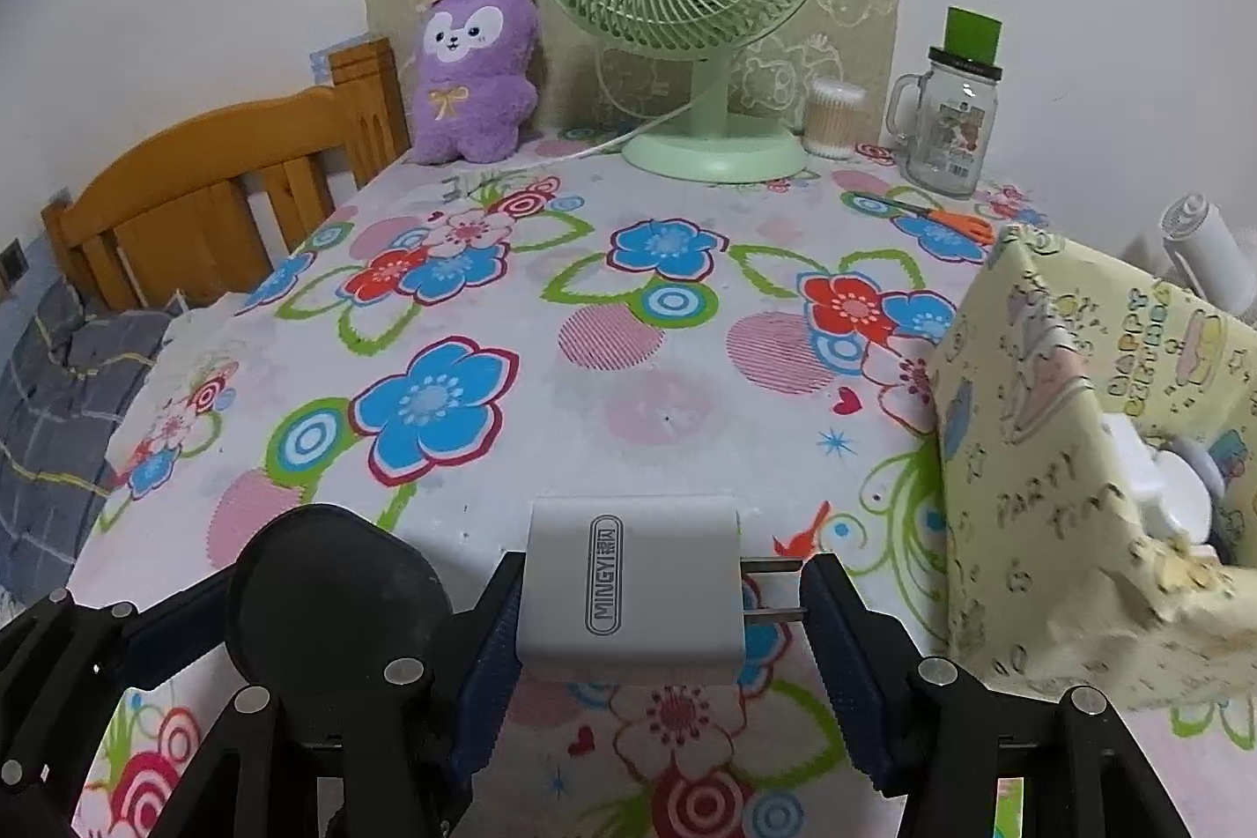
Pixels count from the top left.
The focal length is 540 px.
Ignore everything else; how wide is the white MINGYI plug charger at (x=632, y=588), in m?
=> 0.044m
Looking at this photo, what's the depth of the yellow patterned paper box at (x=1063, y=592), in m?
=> 0.096m
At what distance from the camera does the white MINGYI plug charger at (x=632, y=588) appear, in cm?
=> 10.4cm
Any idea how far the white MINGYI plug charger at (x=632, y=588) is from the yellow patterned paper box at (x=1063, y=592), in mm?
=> 98mm
